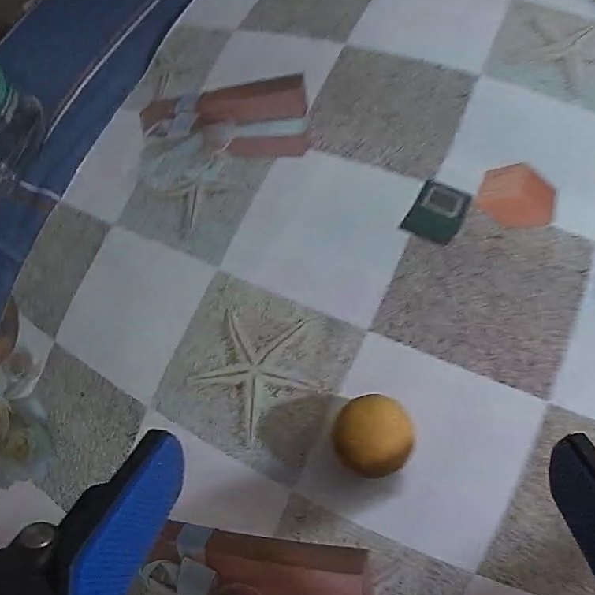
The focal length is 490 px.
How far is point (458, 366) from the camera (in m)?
0.161
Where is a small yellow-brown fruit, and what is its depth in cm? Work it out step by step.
Position in the image: (372, 436)
Edges: (331, 436), (415, 436)
Span in the image = 415 - 331 = 84 px
Actual span: about 2.5 cm
Depth = focal length * actual span / span in the image = 490 * 2.5 / 84 = 14.6 cm
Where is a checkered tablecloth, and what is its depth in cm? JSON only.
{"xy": [433, 232], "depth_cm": 17.8}
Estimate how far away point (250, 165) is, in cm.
20.3
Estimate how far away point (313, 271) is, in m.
0.181
